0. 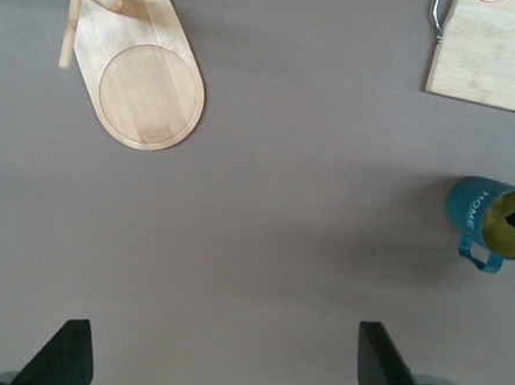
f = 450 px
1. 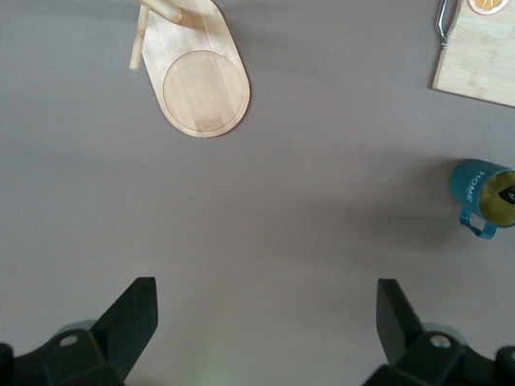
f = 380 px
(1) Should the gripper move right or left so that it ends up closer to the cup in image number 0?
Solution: right
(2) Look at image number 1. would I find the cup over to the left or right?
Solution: right
